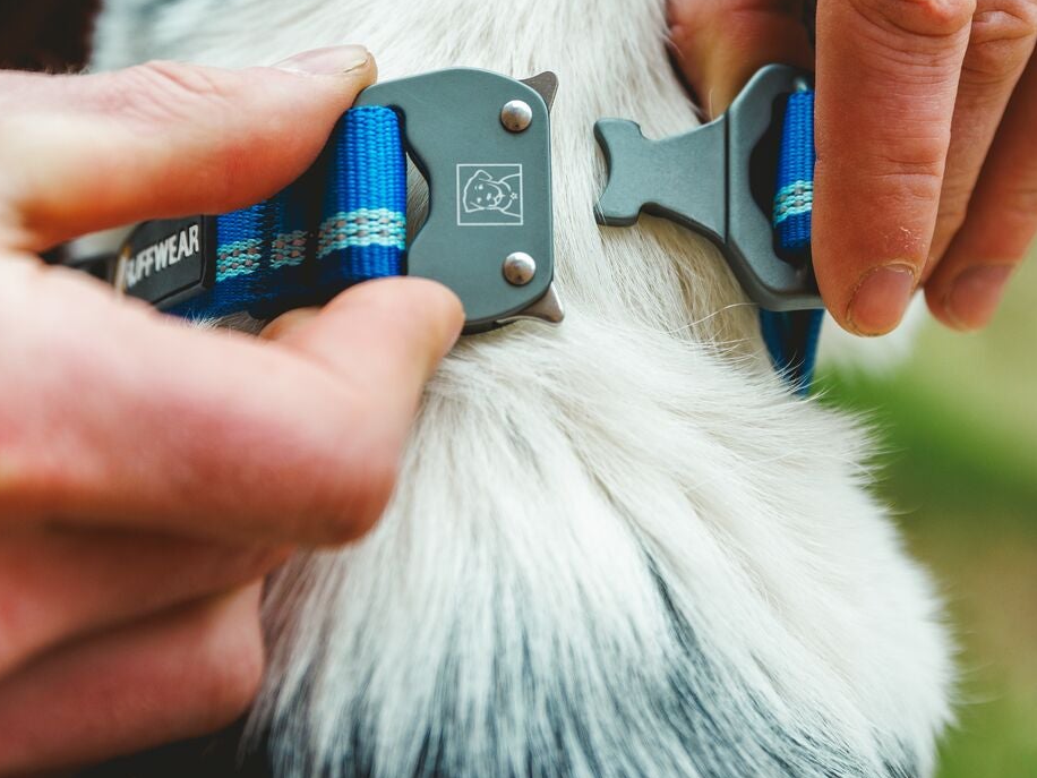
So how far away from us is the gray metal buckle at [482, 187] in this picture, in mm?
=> 238 millimetres
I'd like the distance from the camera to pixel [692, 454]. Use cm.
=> 24 centimetres
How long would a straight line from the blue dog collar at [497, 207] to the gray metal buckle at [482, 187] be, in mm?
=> 3 millimetres
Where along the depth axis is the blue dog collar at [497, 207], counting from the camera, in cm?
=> 24 centimetres
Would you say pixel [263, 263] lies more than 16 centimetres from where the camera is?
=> yes
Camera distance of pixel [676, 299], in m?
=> 0.25 metres
